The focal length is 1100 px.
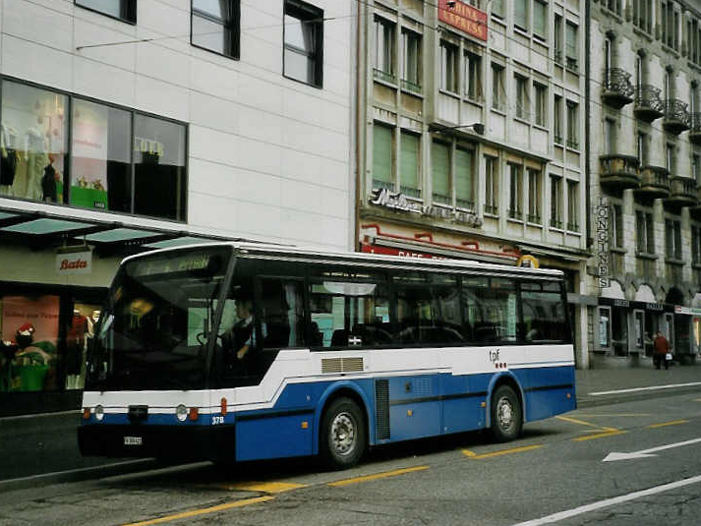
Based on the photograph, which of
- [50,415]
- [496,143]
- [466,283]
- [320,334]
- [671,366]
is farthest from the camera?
[671,366]

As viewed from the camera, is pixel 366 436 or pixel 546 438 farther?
pixel 546 438

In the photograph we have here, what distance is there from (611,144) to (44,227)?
98.3ft

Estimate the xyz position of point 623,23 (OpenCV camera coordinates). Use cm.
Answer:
(1107, -972, 4477)

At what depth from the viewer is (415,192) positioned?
3180 cm

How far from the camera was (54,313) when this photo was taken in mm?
20664

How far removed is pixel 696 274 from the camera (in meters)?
49.8

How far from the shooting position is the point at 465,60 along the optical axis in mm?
34242

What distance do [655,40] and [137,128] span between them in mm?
30938

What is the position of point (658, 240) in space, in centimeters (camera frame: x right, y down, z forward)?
(1303, -96, 4687)

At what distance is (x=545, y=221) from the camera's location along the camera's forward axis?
127ft

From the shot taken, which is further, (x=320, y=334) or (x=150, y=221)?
(x=150, y=221)

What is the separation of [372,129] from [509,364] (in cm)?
1403

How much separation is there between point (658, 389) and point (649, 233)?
18.9 metres

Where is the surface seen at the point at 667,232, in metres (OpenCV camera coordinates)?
(13.74, -1.32, 48.06)

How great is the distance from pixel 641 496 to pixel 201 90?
51.1 ft

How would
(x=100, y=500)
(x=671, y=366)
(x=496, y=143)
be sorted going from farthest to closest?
(x=671, y=366) → (x=496, y=143) → (x=100, y=500)

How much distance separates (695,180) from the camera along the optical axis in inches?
1905

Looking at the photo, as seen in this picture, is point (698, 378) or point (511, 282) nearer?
point (511, 282)

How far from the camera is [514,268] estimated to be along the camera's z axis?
1695 cm

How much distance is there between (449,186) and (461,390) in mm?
18574

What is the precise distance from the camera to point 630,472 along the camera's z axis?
1219 centimetres

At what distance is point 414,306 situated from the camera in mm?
14798
